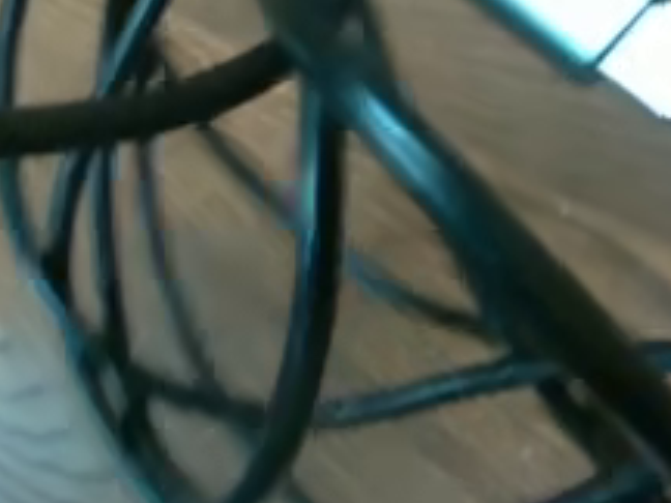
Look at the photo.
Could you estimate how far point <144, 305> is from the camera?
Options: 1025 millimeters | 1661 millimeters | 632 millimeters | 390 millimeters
390 millimeters
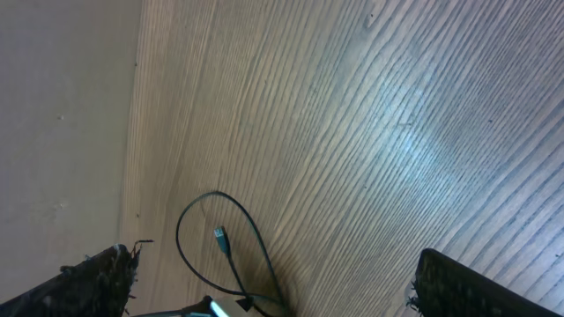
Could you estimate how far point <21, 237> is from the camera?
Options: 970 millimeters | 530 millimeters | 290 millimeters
530 millimeters
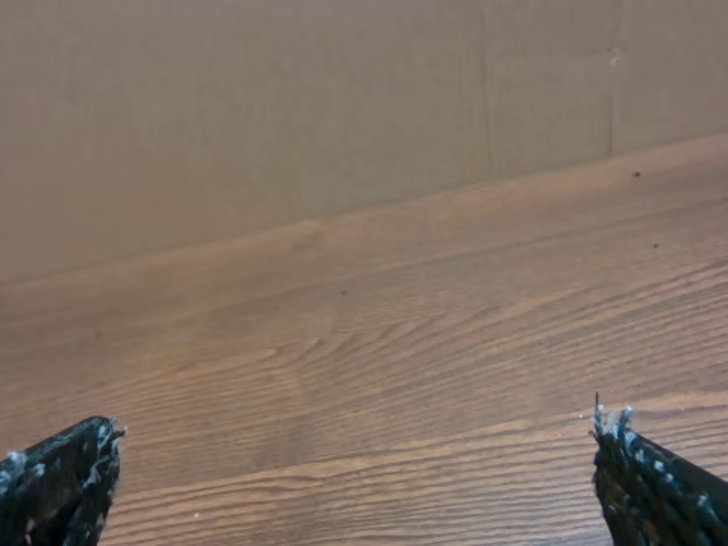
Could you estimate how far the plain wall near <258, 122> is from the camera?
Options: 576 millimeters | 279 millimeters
576 millimeters
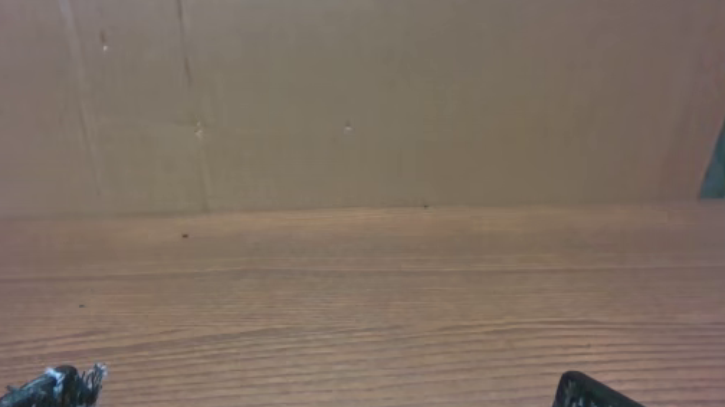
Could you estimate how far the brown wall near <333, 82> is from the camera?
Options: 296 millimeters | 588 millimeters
588 millimeters
